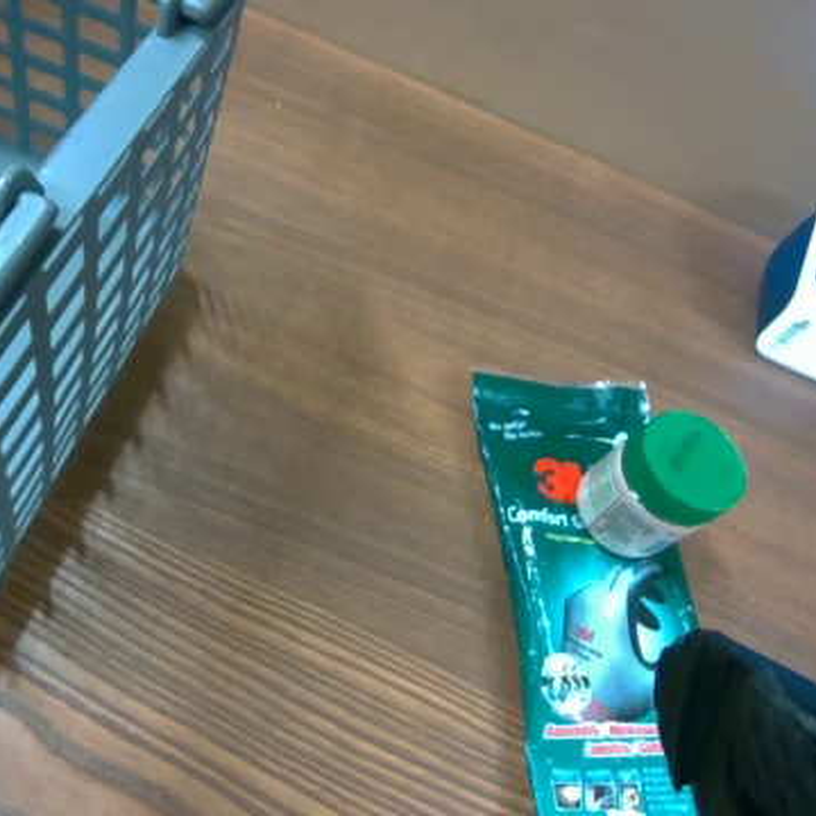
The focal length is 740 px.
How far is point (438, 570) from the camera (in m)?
0.455
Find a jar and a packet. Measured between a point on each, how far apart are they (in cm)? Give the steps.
Jar: pixel (669, 479), depth ~ 41.5 cm
Packet: pixel (599, 601), depth ~ 45.1 cm
Difference across the image ~ 8.3 cm
Depth difference = 45.1 - 41.5 = 3.6 cm
Total distance = sqrt(difference across the image**2 + depth difference**2) = sqrt(8.3**2 + 3.6**2) = 9.0 cm
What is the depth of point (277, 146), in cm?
61.0
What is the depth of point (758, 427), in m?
0.571
